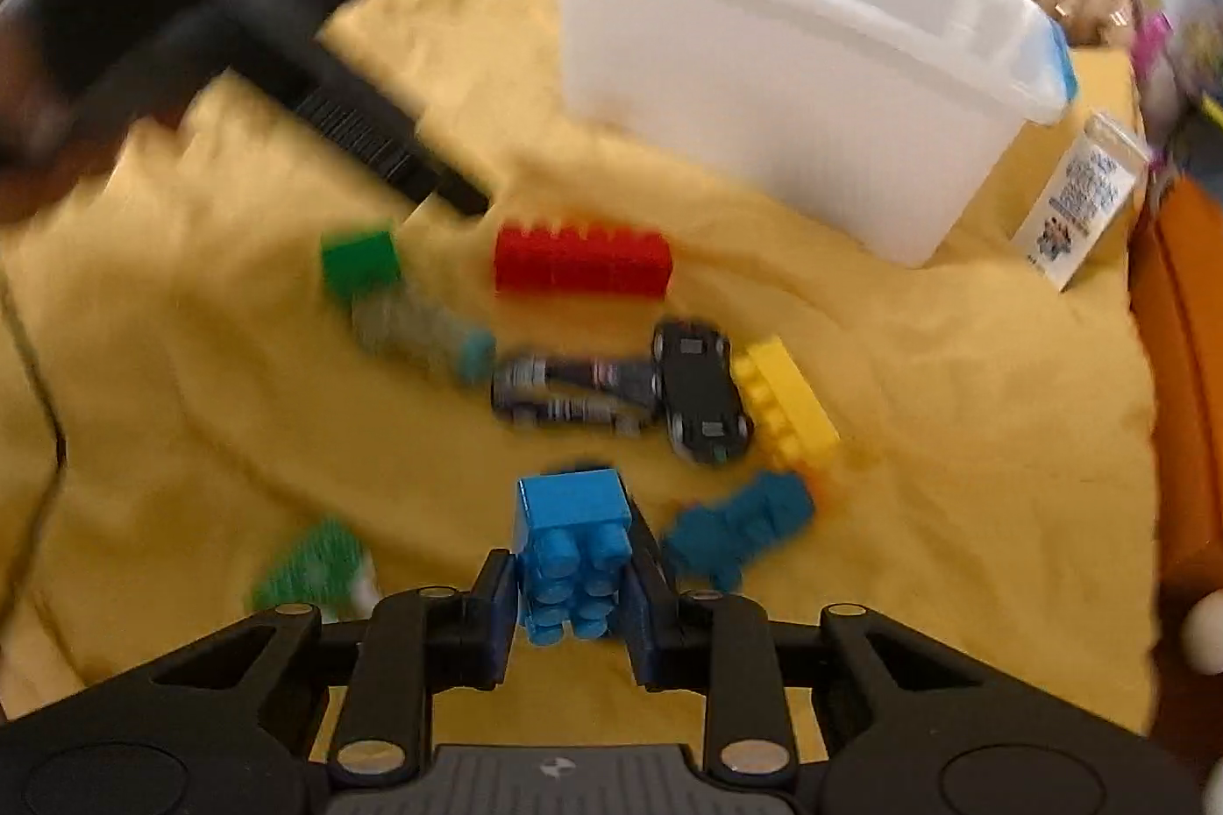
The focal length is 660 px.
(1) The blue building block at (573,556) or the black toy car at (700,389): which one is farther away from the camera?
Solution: I think the black toy car.
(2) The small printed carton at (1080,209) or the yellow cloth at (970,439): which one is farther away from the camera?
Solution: I think the small printed carton.
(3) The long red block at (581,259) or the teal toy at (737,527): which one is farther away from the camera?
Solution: I think the long red block.
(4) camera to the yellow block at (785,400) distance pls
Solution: Somewhere near 23.9 cm.
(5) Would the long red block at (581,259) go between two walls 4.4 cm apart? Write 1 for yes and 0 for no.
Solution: 1
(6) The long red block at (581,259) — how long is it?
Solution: My estimate is 7.5 cm.
